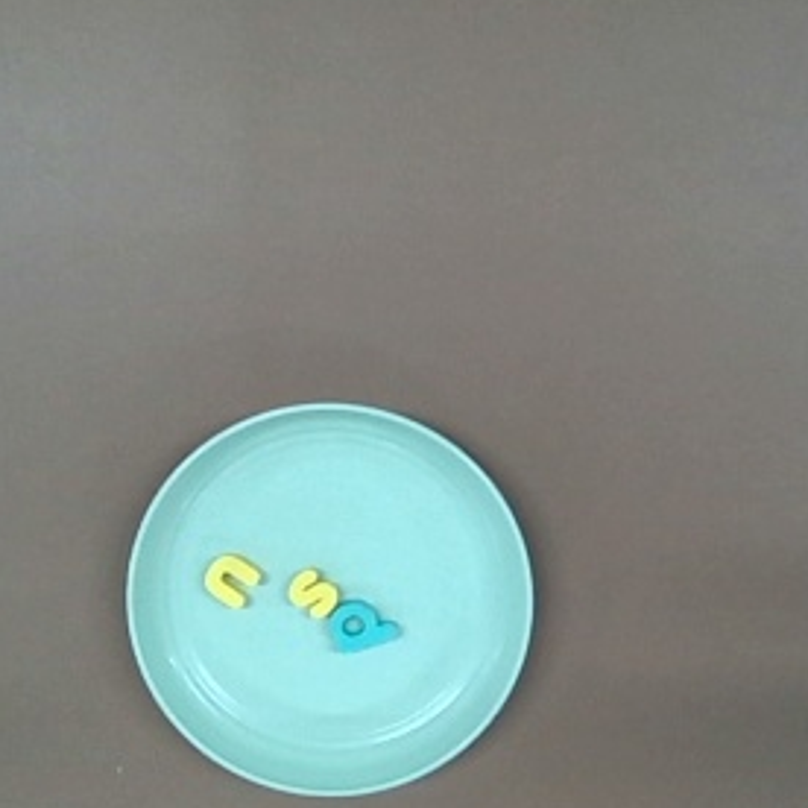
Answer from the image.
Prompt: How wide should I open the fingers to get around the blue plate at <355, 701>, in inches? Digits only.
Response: 7.8

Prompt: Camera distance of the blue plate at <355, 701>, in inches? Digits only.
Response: 23.0

